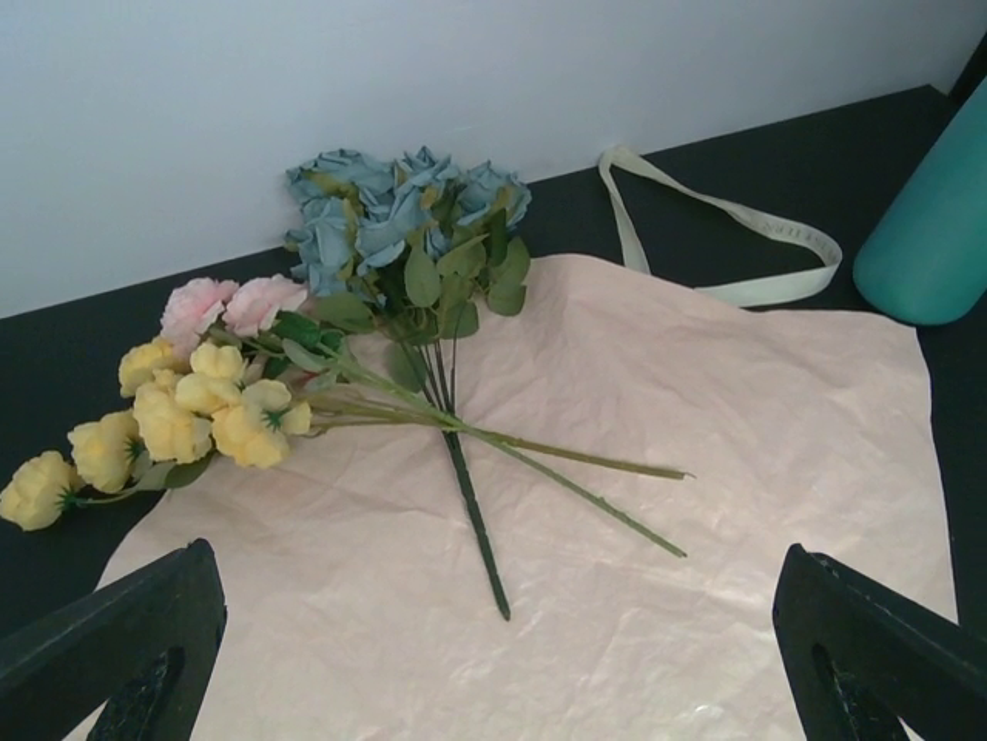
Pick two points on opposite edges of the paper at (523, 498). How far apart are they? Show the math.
Real span ≈ 56.3 cm
Opposite edges: (165, 498), (943, 498)
Span in pixels = 943 - 165 = 778 px
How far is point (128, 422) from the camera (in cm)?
45.8
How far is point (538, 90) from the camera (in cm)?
56.8
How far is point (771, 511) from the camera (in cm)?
41.9
